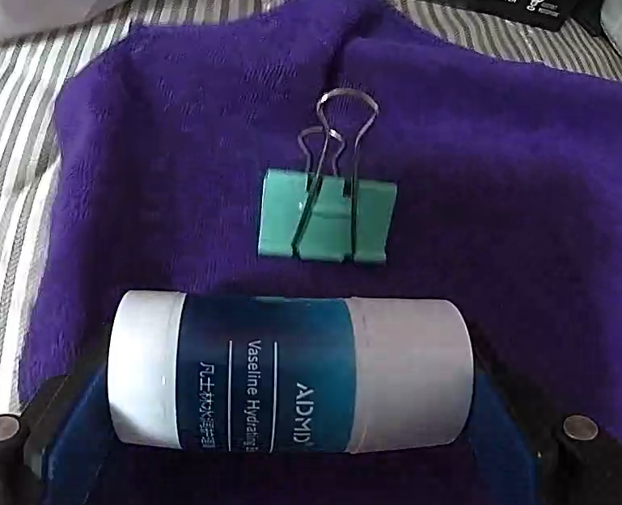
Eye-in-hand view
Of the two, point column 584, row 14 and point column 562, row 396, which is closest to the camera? Point column 562, row 396
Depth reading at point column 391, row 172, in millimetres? 181 millimeters
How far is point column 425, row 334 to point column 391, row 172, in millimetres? 92 millimeters
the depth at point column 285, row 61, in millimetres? 153 millimeters
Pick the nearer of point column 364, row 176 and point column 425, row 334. Point column 425, row 334
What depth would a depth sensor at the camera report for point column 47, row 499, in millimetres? 64 millimeters
